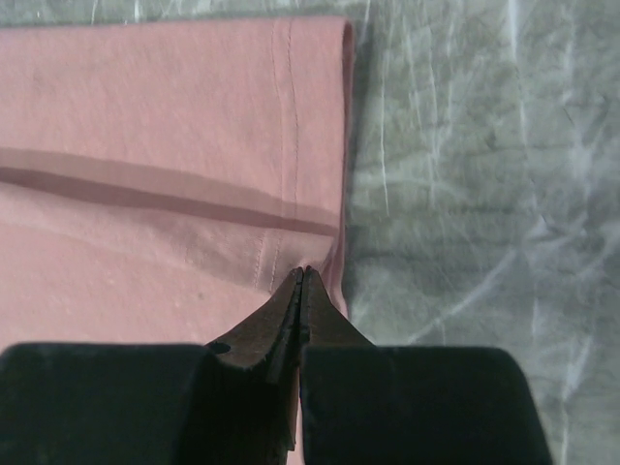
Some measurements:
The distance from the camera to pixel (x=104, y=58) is sixteen centimetres.
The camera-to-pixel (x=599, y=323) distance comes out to fourteen centimetres.
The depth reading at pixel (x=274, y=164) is sixteen centimetres.
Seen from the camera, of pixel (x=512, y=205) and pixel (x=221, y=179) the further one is pixel (x=221, y=179).
